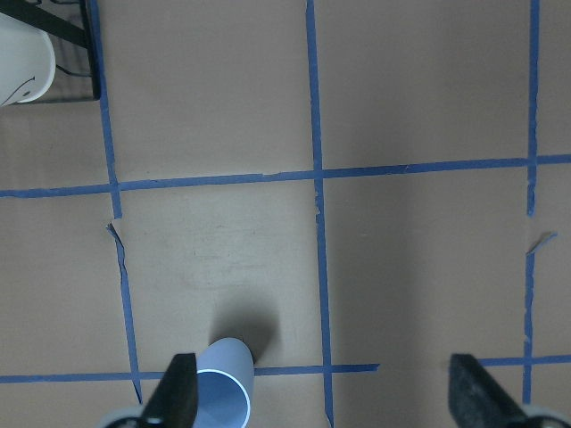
How far apart are pixel (17, 391) and pixel (434, 13) in real space, point to point? -> 67.9 cm or so.
Checking: how far is pixel (17, 391) from my camera right now? -> That's 52.7 cm.
Given 110 cm, is pixel (431, 60) nearer the camera than that? Reply YES or NO. -> YES
If I'm looking through this camera, how far away is pixel (434, 13)? -> 44.8 cm from the camera.
Next, the distance between pixel (403, 400) and pixel (431, 60). -> It's about 40.3 cm.
